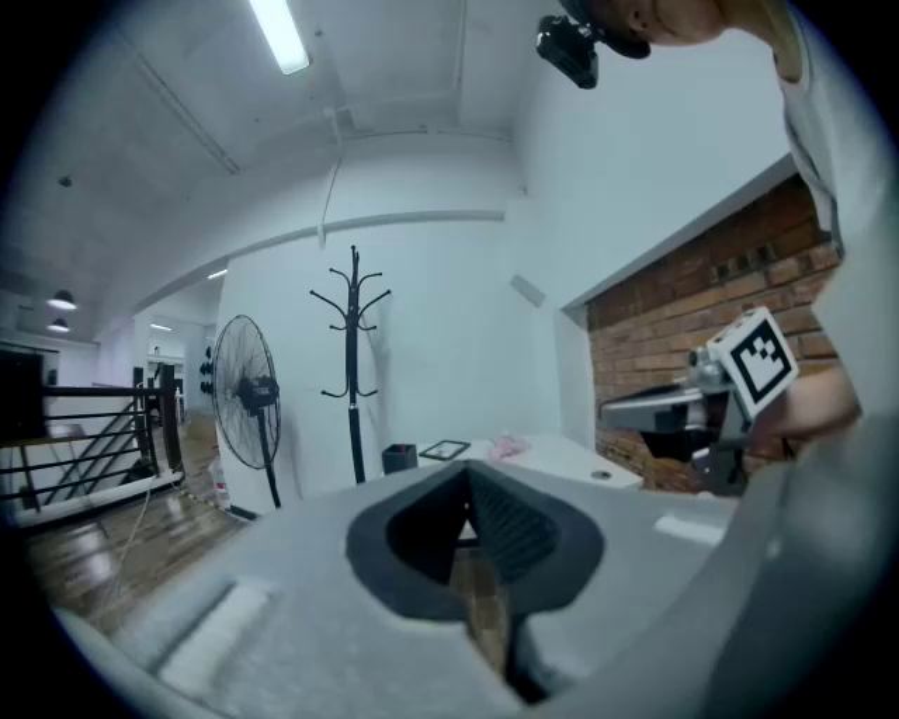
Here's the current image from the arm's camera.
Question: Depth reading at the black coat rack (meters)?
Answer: The distance from the camera to the black coat rack is 0.93m.

